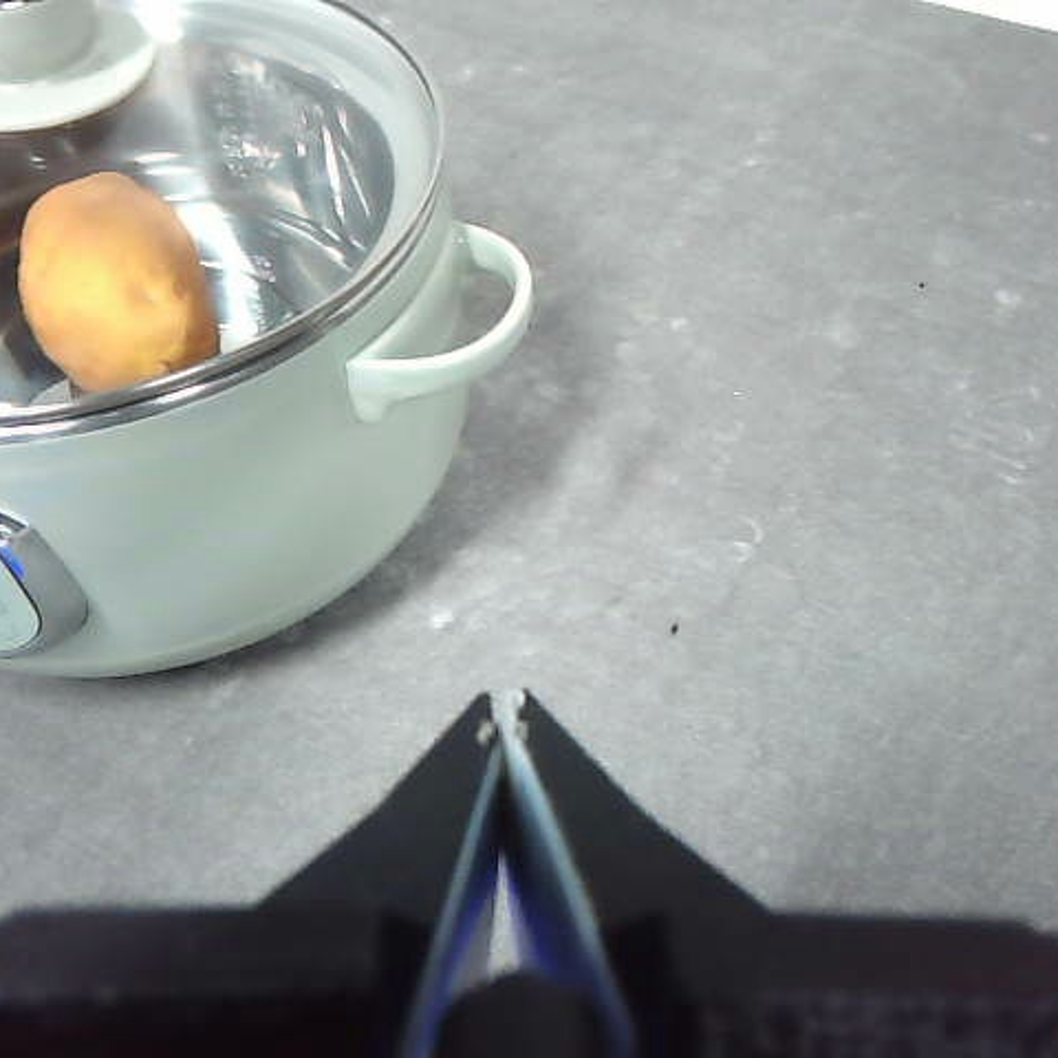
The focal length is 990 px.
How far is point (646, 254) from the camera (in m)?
0.496
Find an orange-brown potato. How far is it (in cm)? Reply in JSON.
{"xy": [113, 285], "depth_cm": 32.7}
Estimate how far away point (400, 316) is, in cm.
29.0
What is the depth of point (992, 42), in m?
0.620
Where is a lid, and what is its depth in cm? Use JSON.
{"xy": [274, 120], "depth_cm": 37.9}
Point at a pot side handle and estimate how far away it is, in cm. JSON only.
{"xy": [382, 380], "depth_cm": 28.0}
